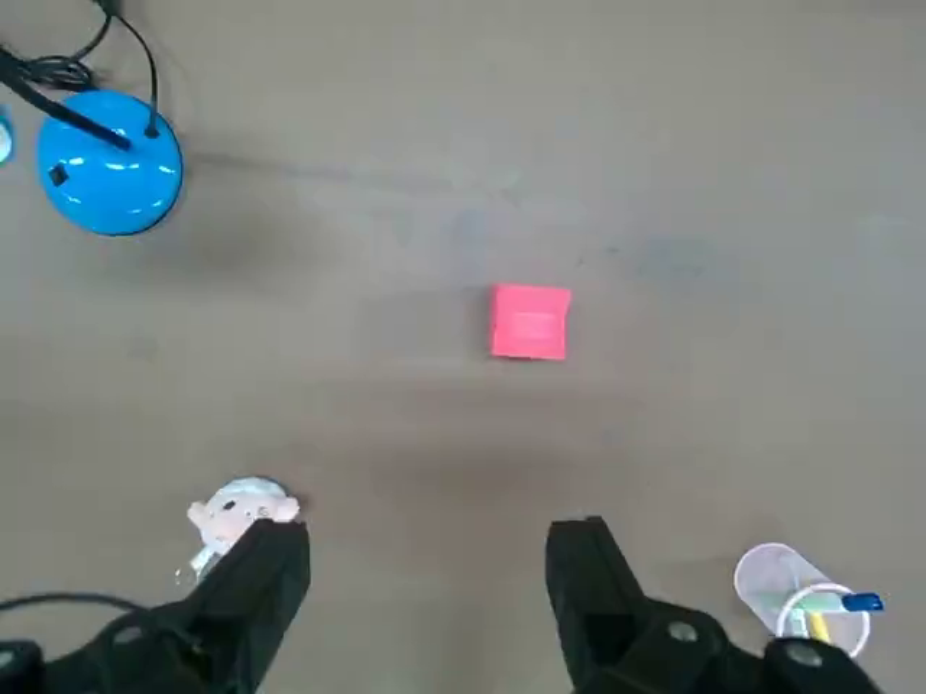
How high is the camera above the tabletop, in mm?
Around 587 millimetres.
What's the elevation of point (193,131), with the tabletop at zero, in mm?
Around 0 millimetres.
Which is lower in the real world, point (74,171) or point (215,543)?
Point (74,171).
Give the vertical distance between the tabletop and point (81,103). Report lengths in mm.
Around 38 millimetres.
